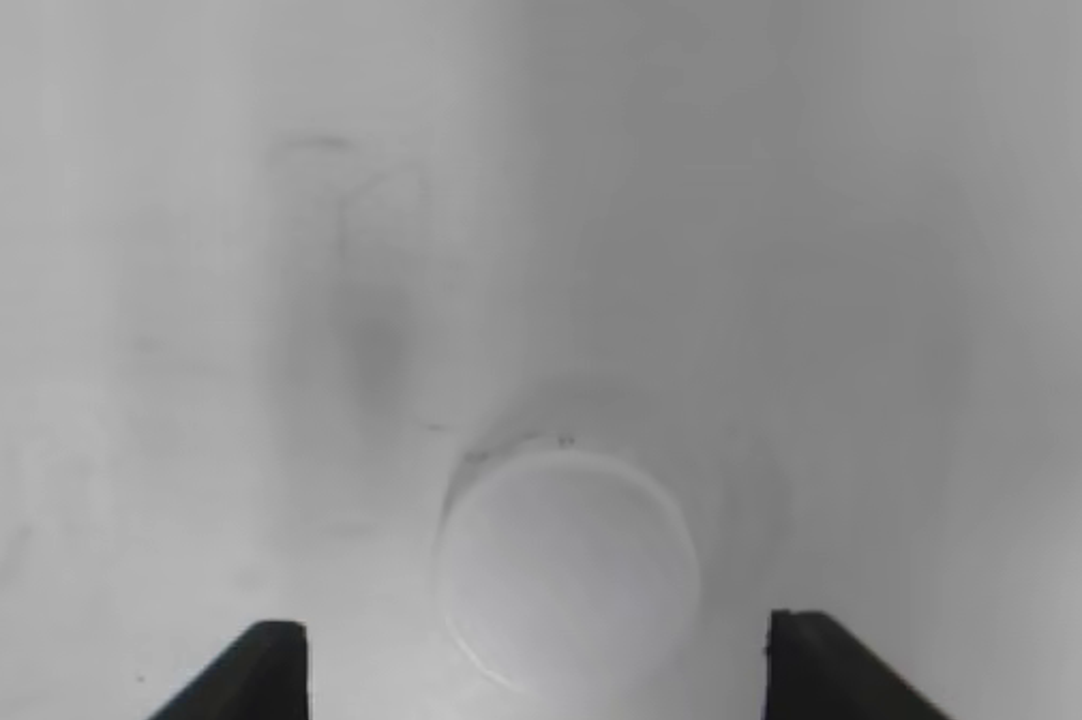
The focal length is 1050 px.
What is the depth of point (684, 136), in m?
0.141
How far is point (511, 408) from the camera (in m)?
0.153
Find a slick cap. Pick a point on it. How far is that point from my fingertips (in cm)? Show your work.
Where the fingertips would meet: pixel (541, 696), depth ≈ 12.1 cm
Slick cap: pixel (568, 568), depth ≈ 15.9 cm
Ahead = object depth − fingertip depth = 15.9 − 12.1 = 3.8 cm
Right of the fingertips ≈ 0.4 cm
Down from the fingertips ≈ -1.1 cm
Straight-line distance = √(ahead² + right² + down²) = √(3.8² + 0.4² + (-1.1)²) = 4.0 cm
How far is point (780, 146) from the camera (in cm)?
14.1
